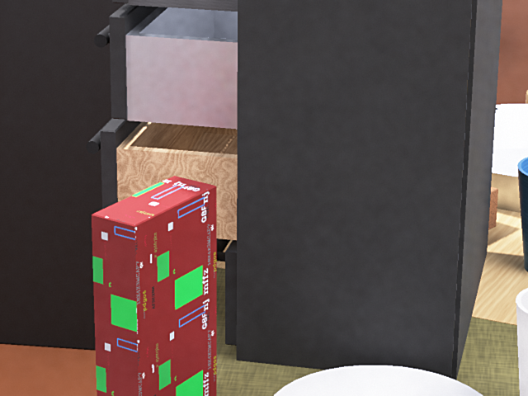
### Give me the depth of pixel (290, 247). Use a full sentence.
The photo places pixel (290, 247) at a depth of 1.24 m.

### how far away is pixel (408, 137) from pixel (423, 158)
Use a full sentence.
The vector from pixel (423, 158) to pixel (408, 137) has a length of 0.02 m.

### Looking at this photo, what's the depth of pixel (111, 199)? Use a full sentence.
By my estimate, pixel (111, 199) is 1.27 m from the camera.

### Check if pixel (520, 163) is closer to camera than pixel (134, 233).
no

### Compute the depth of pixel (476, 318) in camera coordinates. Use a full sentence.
Seen from the camera, pixel (476, 318) lies at a depth of 1.36 m.

